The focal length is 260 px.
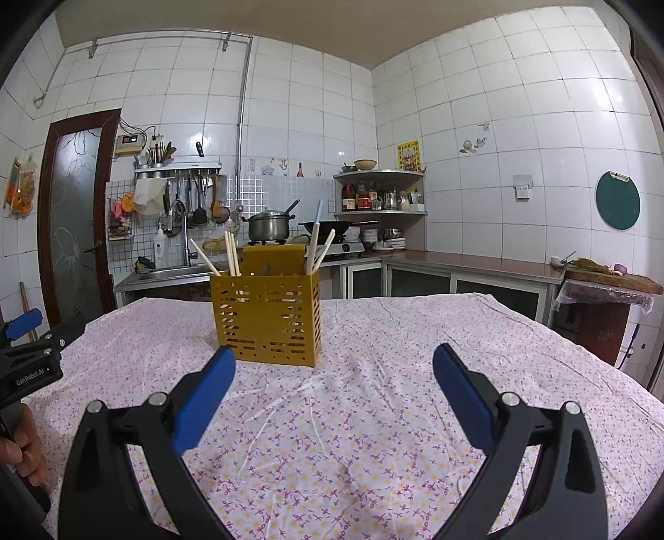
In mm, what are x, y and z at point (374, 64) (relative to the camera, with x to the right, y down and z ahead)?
(441, -2202, 2014)

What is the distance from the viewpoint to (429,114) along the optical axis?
1.724 metres

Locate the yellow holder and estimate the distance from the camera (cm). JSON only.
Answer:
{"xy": [267, 317], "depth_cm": 34.1}

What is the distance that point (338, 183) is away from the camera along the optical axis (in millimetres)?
2082

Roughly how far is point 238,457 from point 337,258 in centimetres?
133.5

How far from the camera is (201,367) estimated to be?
31.7 cm

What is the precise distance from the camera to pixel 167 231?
111.3 centimetres

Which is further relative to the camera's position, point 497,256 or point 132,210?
point 497,256

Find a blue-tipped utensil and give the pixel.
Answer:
(315, 232)

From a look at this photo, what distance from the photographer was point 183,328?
1.484 feet

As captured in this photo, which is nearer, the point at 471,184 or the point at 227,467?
the point at 227,467

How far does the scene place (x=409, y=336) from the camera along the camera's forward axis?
424 mm

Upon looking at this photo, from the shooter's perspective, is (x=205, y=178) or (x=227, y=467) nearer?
(x=227, y=467)

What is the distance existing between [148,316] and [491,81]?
2.316 m

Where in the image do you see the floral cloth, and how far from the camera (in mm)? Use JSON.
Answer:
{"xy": [373, 415], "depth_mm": 237}

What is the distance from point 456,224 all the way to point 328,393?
1.801m

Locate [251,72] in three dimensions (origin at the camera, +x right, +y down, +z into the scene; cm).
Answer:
(-64.6, -158.4, 149.0)

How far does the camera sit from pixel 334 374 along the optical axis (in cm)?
32.3

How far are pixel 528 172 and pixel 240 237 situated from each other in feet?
6.546

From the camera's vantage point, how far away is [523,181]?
4.065 feet
